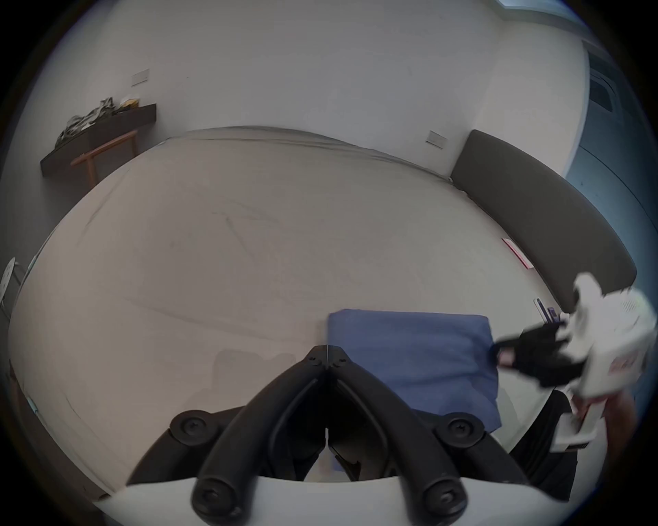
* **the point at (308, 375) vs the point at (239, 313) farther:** the point at (239, 313)
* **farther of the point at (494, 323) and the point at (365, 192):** the point at (365, 192)
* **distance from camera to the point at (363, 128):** 106.3 centimetres
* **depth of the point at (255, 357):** 17.8 centimetres
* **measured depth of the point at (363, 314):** 24.2 centimetres
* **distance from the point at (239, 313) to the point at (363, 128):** 131.3 centimetres
